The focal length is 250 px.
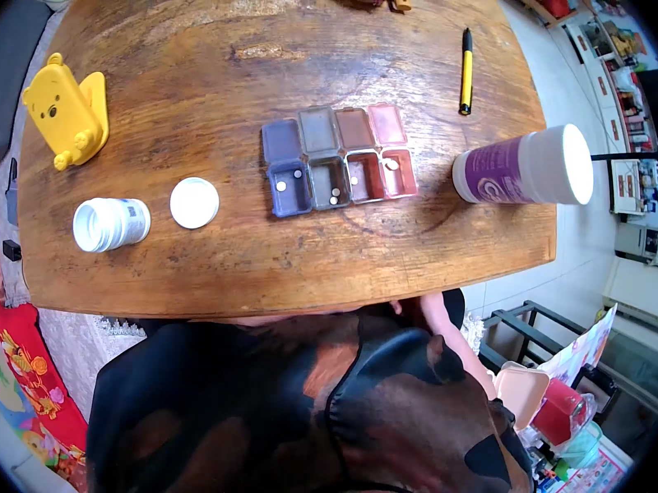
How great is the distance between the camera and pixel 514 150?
0.13 metres

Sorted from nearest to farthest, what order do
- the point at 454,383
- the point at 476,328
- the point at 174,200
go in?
the point at 174,200 → the point at 454,383 → the point at 476,328

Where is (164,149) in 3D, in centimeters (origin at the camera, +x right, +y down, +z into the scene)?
(-14.2, -8.4, 17.4)

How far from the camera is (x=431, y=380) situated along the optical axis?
225 millimetres

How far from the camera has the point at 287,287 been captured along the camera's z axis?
206 mm

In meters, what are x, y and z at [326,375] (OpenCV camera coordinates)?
(-0.001, 0.109, 0.195)

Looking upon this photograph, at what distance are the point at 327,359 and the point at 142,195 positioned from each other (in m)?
0.22

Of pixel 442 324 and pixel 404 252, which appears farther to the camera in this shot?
pixel 442 324

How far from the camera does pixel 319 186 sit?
196mm

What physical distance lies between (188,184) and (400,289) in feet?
0.66

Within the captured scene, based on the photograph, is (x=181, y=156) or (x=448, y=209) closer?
(x=181, y=156)

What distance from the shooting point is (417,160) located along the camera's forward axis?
20.5cm

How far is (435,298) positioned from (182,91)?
1.355ft

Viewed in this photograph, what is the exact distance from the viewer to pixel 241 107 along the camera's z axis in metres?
0.18

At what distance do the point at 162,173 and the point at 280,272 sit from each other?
0.14m

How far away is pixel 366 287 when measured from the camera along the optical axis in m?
0.21

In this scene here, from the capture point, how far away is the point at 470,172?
18.4 centimetres

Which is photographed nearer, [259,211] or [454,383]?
[259,211]

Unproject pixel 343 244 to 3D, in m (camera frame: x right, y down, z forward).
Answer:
(0.012, -0.002, 0.208)

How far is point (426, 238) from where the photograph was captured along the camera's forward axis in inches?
8.55

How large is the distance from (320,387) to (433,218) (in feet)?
0.58

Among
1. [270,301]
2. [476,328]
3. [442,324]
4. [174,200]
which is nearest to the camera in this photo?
[174,200]

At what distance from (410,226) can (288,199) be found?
106 millimetres
